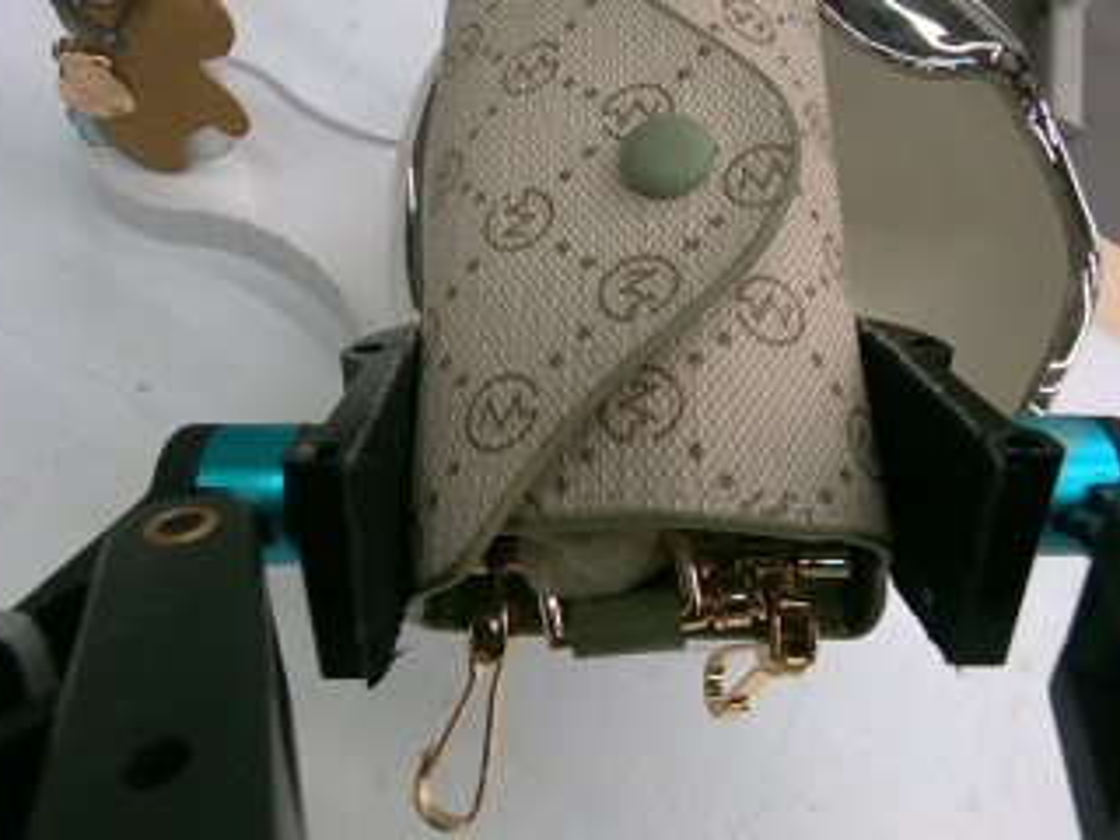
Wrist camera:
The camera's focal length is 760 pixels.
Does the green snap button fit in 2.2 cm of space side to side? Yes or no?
yes
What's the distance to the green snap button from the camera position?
9.3 cm
